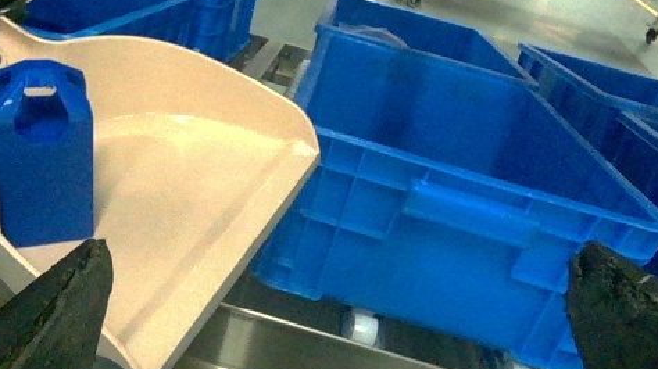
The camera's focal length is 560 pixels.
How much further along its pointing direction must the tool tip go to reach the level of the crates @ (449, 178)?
294 millimeters.
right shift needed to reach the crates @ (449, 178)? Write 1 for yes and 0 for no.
1
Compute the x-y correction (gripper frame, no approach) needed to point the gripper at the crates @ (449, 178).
Right 125 millimeters / down 173 millimeters.
